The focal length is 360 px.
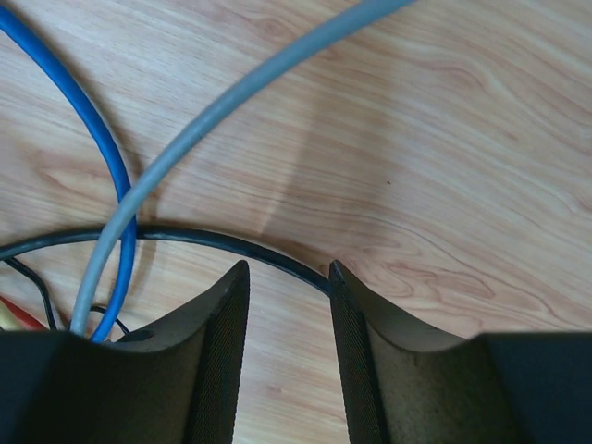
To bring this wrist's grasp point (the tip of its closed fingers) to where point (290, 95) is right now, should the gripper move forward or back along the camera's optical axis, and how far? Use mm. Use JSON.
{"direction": "back", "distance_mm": 24}

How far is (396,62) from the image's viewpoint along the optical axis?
118 mm

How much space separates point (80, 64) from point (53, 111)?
0.023 meters

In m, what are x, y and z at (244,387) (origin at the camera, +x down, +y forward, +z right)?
(0.101, 0.216, -0.029)

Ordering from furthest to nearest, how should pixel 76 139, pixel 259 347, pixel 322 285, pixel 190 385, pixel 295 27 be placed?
pixel 259 347, pixel 322 285, pixel 76 139, pixel 295 27, pixel 190 385

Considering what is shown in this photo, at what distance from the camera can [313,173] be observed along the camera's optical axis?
14.0 centimetres

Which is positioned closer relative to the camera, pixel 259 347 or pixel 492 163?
pixel 492 163

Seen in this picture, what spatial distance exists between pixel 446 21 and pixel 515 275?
113 millimetres

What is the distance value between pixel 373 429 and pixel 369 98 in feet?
0.329

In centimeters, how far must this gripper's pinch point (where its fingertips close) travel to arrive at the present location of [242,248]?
2.3

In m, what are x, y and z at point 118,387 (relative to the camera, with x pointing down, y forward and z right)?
(0.021, 0.044, -0.022)

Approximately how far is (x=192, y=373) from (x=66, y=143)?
0.392 ft

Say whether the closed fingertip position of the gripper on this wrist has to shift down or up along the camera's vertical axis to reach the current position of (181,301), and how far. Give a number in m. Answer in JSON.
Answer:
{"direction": "down", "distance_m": 0.021}

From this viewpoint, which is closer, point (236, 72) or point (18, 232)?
point (236, 72)

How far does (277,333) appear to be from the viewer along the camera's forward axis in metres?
0.189

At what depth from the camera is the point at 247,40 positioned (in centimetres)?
11.7

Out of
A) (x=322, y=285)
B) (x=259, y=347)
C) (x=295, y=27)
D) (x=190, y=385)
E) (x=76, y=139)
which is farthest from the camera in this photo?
(x=259, y=347)

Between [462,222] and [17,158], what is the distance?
0.185 metres

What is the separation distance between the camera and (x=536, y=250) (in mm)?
152

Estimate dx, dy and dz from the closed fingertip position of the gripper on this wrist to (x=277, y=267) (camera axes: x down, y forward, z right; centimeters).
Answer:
(0.1, 1.2, -0.5)

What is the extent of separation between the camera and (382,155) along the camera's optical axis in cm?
13.5

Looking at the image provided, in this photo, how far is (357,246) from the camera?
0.157m

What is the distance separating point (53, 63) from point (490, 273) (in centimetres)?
19.2

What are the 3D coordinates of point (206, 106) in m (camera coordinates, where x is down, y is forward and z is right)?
(-0.041, 0.129, -0.031)

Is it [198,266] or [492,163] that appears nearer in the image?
[492,163]

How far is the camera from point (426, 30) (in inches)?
4.42

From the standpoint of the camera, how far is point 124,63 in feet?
0.404
